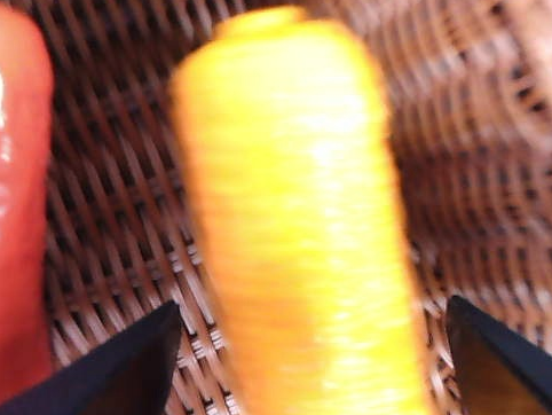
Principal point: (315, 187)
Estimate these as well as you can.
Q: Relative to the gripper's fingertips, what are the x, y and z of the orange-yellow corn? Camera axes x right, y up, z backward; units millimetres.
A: [-8, 46, 25]
